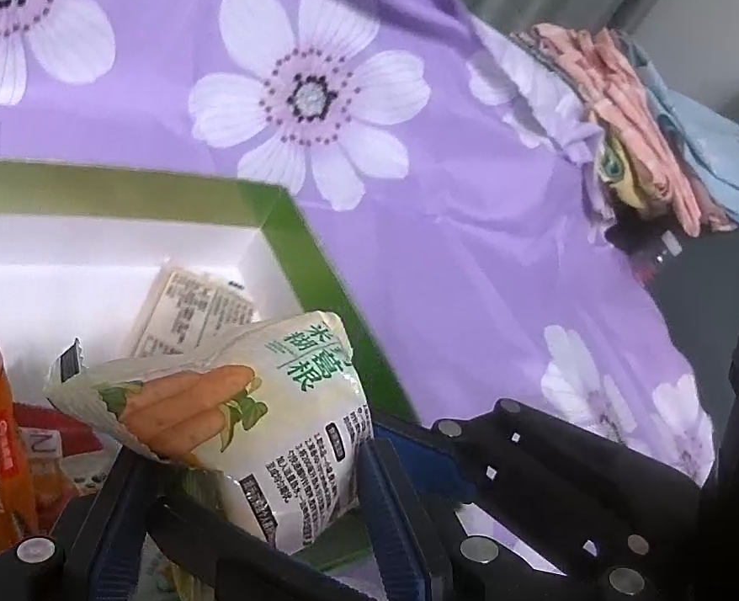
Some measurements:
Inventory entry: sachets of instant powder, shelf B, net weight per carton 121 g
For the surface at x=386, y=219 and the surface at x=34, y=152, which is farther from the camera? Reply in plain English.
In terms of distance to the camera, between the surface at x=386, y=219 and the surface at x=34, y=152 the larger belongs to the surface at x=386, y=219.
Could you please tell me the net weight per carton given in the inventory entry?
The net weight per carton is 121 g.
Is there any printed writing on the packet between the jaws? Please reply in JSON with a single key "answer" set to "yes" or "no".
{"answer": "yes"}
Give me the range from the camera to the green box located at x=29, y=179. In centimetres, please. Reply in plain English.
In camera coordinates, the green box located at x=29, y=179 has a depth of 19.5cm.
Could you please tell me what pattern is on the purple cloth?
The purple cloth has a pattern of large white flowers with dark-dotted centres.
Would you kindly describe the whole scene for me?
A black and blue gripper is holding a pale packet with green and black printed characters over an open green box with a white interior. The box sits on a purple floral cloth and has a few other packaged items in it. A pile of folded fabric in pink, blue and other colours is at the upper right.
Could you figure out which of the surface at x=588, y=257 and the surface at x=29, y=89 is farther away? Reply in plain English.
Between the surface at x=588, y=257 and the surface at x=29, y=89, the greater distance from the camera belongs to the surface at x=588, y=257.
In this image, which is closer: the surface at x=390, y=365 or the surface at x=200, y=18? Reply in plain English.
Of the surface at x=390, y=365 and the surface at x=200, y=18, the one in front from the camera's view is the surface at x=390, y=365.
